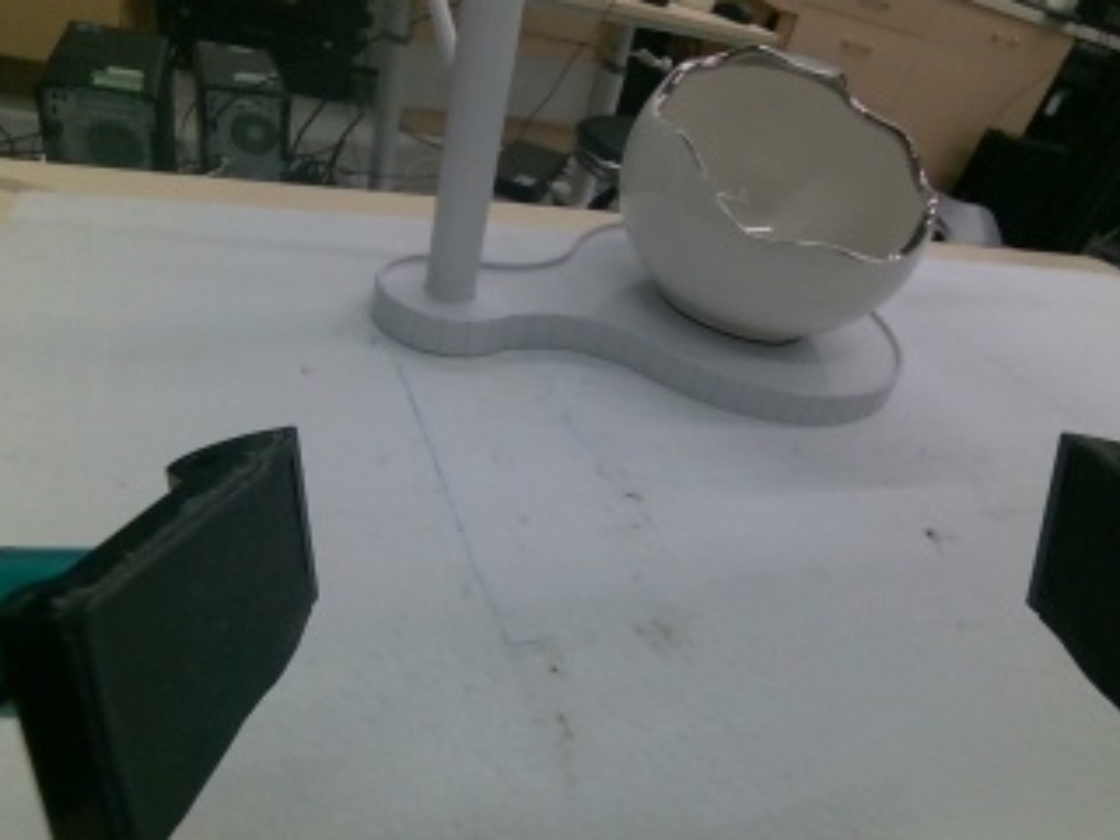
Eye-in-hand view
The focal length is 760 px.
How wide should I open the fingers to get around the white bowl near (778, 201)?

5.1in

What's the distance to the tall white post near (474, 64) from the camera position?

10.1in

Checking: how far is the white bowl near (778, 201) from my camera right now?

14.9in

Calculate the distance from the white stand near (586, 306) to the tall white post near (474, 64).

4.3in

